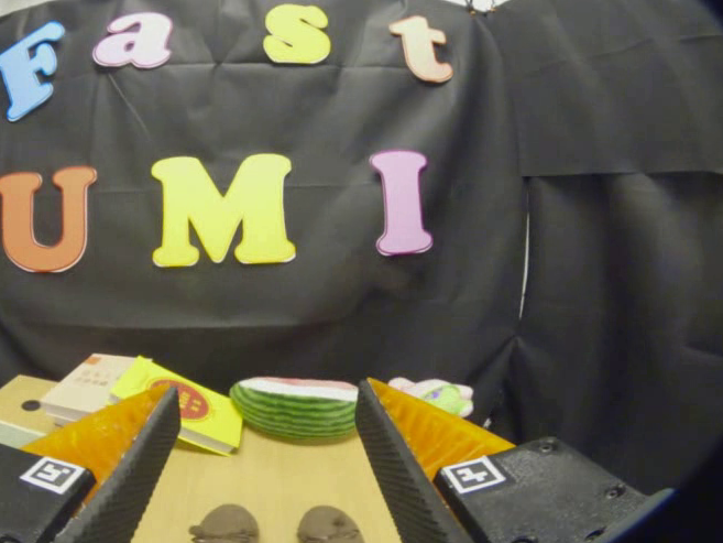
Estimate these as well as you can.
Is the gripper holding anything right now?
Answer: No, the gripper is open and there is nothing between its fingers.
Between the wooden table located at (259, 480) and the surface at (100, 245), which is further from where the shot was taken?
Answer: the surface at (100, 245)
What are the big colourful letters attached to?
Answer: the black cloth backdrop
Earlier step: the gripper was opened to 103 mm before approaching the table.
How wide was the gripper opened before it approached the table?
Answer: 103 mm
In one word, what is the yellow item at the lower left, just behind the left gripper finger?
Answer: book
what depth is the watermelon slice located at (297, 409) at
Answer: 0.608 m
